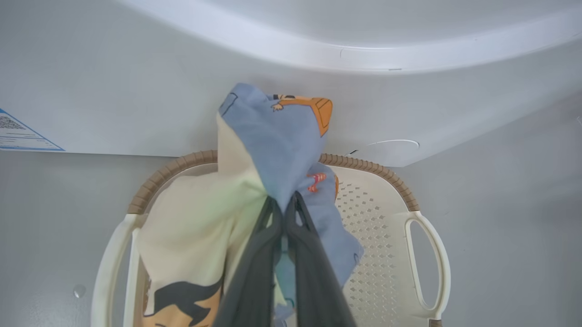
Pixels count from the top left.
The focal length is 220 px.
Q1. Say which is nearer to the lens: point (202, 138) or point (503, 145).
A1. point (202, 138)

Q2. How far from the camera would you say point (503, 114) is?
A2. 9.8 inches

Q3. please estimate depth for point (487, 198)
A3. 19.8 inches

